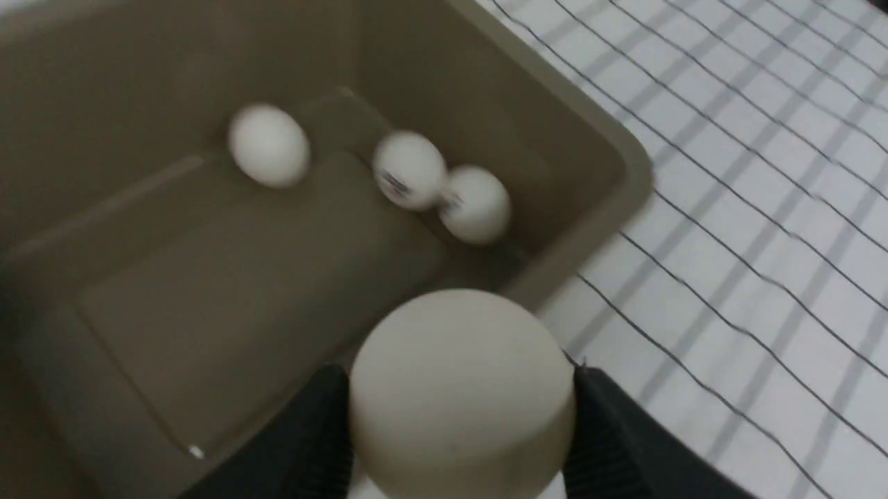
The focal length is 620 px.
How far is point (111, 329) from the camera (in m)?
0.304
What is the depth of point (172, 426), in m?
0.284
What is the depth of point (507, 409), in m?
0.099
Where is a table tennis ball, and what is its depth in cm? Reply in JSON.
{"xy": [463, 409], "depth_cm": 9.9}
